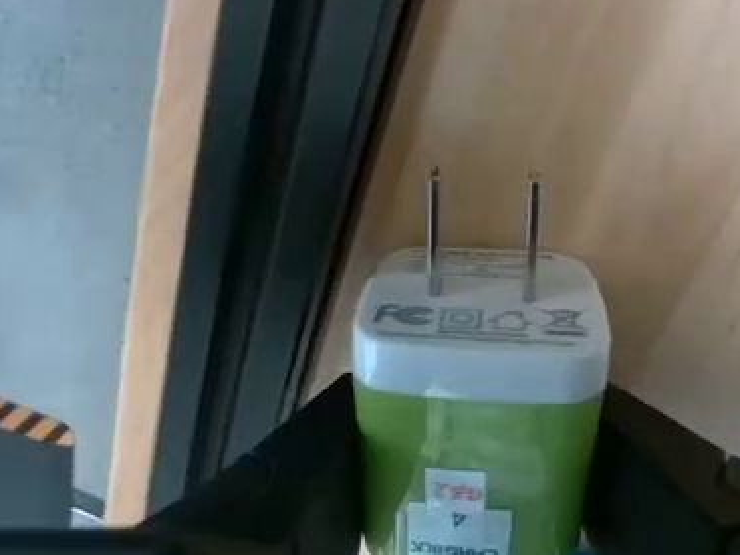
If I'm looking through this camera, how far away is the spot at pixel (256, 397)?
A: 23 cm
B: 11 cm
B

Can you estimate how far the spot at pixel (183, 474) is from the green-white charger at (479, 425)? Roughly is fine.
7 cm

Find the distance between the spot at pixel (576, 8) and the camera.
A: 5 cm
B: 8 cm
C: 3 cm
B

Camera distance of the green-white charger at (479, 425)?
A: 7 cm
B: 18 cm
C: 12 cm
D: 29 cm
A

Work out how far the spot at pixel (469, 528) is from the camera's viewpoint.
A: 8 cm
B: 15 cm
A

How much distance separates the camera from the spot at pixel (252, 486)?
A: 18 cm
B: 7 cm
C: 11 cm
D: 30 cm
B

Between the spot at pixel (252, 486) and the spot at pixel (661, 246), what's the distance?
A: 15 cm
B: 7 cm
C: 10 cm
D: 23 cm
B

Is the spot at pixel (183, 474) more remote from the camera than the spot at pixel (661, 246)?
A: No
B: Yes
B

